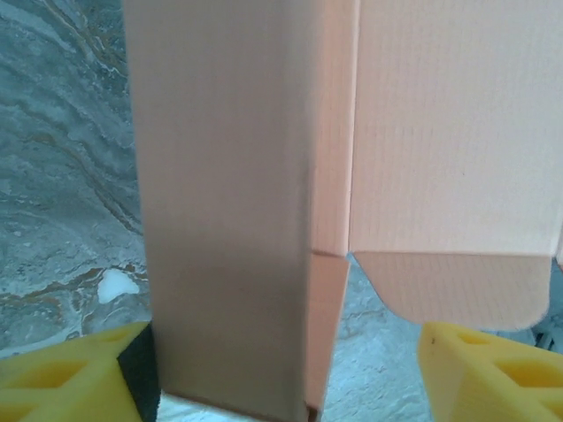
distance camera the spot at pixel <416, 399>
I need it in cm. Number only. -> 32.9
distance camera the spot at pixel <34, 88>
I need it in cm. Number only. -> 19.8
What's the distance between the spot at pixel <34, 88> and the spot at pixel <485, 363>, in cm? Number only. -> 24.5
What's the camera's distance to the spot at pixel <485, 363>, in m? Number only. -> 0.066
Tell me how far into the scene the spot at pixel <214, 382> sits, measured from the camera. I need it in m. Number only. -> 0.079
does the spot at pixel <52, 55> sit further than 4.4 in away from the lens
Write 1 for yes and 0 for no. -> 1
